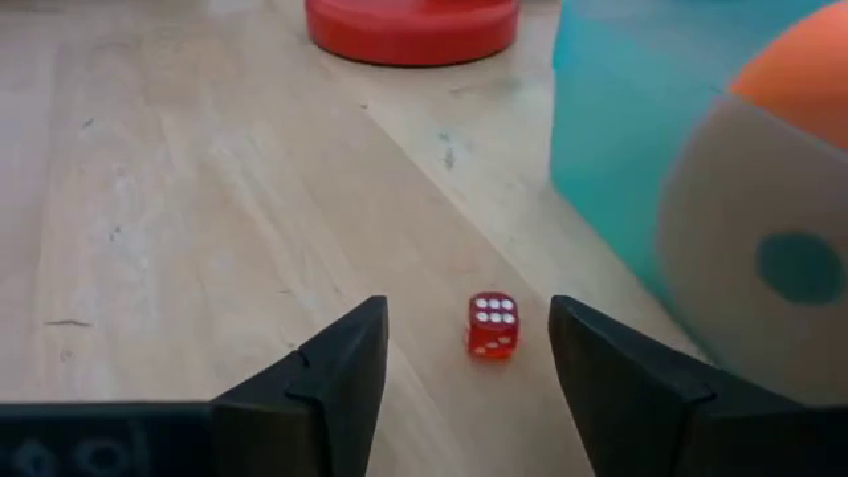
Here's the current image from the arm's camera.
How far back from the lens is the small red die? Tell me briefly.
Roughly 120 millimetres.
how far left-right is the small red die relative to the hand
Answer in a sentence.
My estimate is 7 millimetres right.
